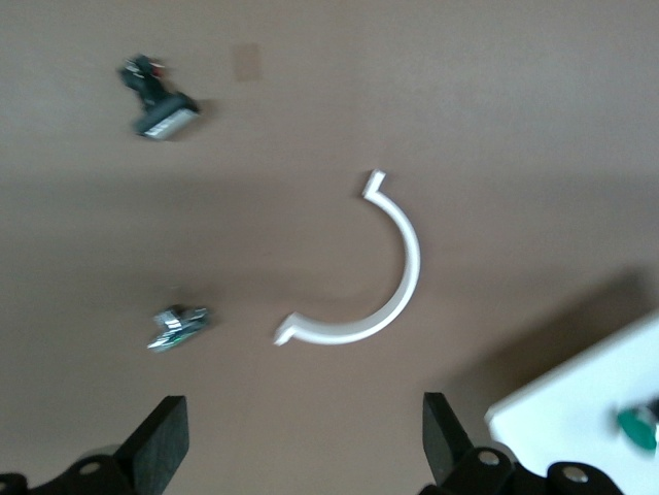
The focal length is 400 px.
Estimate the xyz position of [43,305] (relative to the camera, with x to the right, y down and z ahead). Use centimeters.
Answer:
(-29.0, 5.4, 39.6)

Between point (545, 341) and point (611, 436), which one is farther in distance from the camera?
point (545, 341)

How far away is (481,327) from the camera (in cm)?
42.5

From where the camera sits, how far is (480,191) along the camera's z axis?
1.258 ft

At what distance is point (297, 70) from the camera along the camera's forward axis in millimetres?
346

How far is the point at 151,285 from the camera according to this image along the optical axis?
39.5 cm

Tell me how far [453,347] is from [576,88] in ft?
0.907

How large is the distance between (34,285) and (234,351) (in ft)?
0.674

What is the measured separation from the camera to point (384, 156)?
0.370 m

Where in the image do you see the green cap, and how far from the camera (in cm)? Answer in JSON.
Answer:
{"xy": [638, 425], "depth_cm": 35.9}

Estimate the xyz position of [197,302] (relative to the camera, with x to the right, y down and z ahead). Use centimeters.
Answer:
(-13.7, 5.1, 40.2)

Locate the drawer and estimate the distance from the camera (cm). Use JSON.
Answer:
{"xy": [576, 411], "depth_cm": 36.7}

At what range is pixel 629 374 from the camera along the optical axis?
360 millimetres

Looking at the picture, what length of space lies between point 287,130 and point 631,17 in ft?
1.036

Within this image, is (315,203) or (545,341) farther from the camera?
(545,341)

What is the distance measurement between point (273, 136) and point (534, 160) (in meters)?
0.247

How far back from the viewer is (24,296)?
39.3 centimetres

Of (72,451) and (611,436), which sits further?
(72,451)

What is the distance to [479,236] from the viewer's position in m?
0.396
